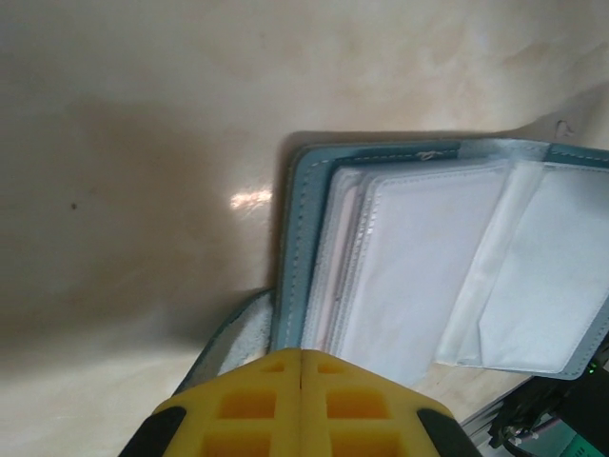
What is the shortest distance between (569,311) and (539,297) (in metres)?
0.017

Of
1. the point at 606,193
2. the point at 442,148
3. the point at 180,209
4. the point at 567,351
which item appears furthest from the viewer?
the point at 567,351

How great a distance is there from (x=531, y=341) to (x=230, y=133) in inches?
6.27

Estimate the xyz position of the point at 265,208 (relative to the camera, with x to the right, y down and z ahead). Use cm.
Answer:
(-0.8, -0.6, 9.2)

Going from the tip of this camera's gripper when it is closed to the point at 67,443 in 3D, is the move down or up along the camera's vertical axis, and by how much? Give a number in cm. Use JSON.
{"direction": "down", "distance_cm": 2.0}

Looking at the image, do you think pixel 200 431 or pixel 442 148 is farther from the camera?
pixel 442 148

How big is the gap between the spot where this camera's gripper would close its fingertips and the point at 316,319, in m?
0.018

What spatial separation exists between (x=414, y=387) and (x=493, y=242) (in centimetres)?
9.7

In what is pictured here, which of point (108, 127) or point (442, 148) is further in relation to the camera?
point (442, 148)

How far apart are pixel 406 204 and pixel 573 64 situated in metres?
0.089

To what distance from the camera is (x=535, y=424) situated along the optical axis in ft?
1.078

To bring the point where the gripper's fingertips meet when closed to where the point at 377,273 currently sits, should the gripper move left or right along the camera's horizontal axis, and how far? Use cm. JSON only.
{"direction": "right", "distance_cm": 2.1}

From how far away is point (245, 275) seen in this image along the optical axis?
0.099 meters

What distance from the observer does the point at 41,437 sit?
3.58 inches

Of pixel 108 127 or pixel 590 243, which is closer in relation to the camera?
pixel 108 127

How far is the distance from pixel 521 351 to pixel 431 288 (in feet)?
0.257

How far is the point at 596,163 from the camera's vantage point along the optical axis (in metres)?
0.126

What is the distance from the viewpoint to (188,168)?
0.077 m

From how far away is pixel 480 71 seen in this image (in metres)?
0.106

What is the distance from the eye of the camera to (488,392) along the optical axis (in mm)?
269

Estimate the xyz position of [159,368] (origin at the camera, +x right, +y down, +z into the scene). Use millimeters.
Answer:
(-37, 37, 99)

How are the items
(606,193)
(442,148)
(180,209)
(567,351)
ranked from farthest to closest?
(567,351) > (606,193) > (442,148) > (180,209)

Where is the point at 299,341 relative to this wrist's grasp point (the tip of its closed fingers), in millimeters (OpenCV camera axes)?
(-1, -1, 18)

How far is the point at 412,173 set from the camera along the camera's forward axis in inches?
3.74

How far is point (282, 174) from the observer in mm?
89

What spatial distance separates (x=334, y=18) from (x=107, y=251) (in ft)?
0.221

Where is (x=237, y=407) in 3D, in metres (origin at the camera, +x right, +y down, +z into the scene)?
(-0.012, 0.035, 0.073)
